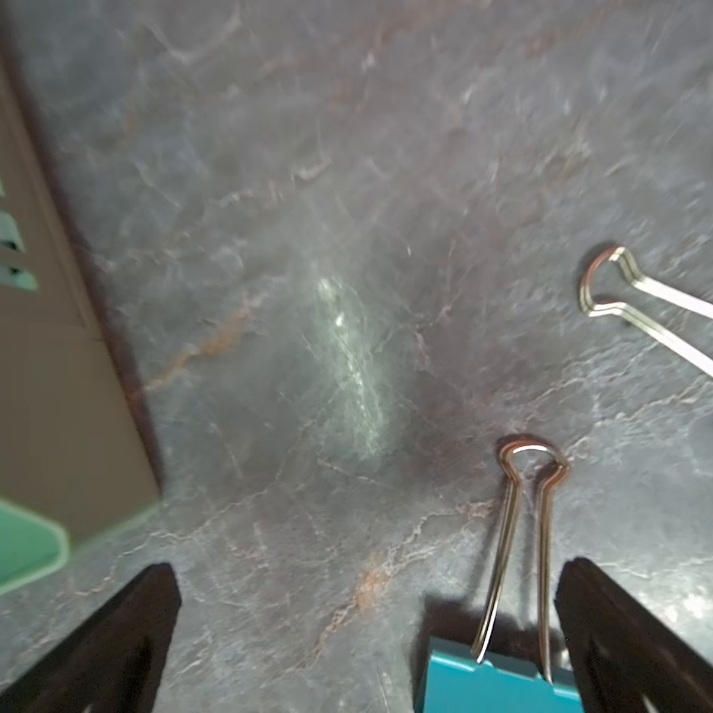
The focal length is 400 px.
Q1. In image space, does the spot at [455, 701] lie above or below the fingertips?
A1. below

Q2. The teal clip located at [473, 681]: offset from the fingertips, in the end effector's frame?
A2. right by 3.3 centimetres; down by 5.5 centimetres; forward by 0.6 centimetres

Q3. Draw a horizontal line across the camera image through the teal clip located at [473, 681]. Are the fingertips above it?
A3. yes

